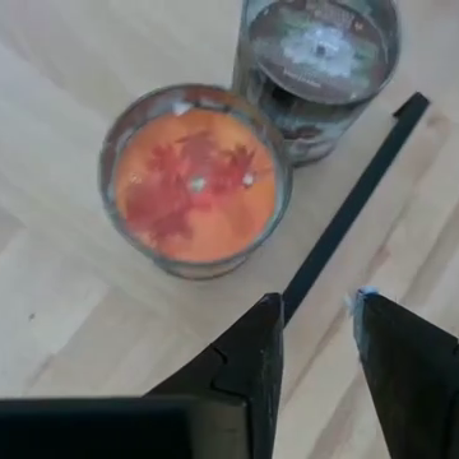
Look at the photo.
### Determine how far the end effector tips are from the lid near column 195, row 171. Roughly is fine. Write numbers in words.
Ten centimetres

